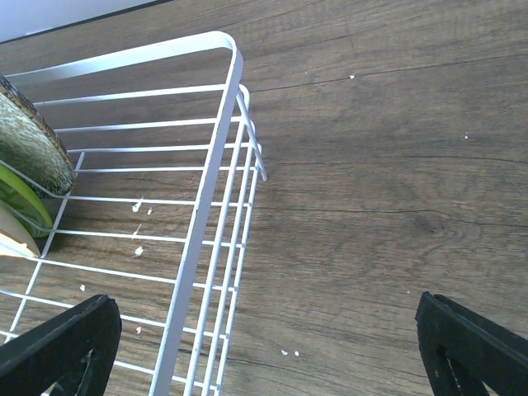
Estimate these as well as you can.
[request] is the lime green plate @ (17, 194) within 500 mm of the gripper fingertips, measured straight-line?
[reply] Yes
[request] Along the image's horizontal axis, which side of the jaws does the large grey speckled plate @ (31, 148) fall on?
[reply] left
